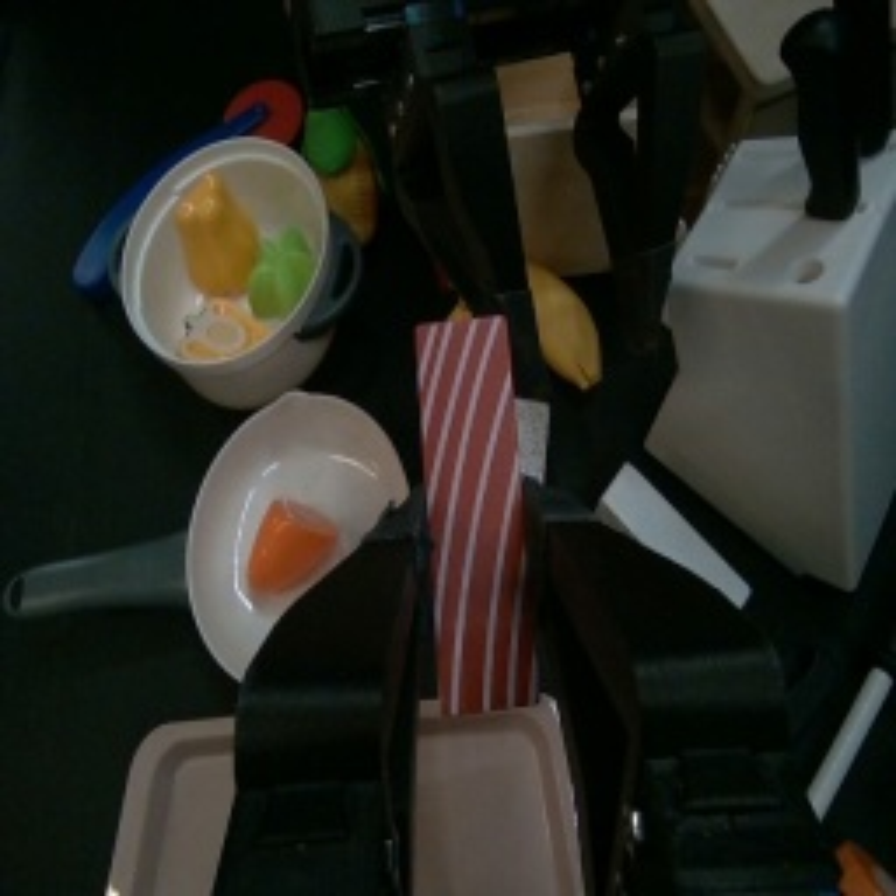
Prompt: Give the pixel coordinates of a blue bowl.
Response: I can't find the blue bowl in this picture.

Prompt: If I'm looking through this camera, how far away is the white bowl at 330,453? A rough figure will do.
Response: 299 mm

